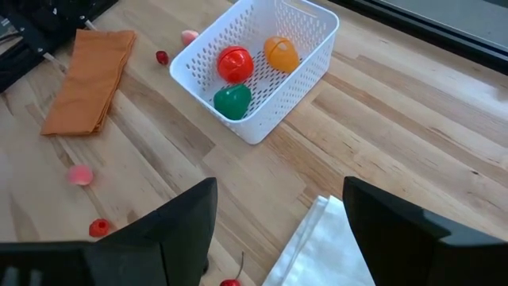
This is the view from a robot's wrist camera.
Question: In a top-to-bottom list of what's in the photo, would the red cherry at pixel (161, 55) be placed after the pink ball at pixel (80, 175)?
Answer: no

Question: If the robot finishes with the pink ball and moves on to the red cherry at pixel (161, 55), is its sideways motion in the image to the right or left?
Answer: right

Question: Answer true or false: in the wrist camera view, the gripper is to the right of the red cherry at pixel (161, 55).
Answer: true

Question: If a vertical line through the gripper splits the frame and I delete the piece holding the pink ball, is it the left or right piece that gets deleted?
Answer: left

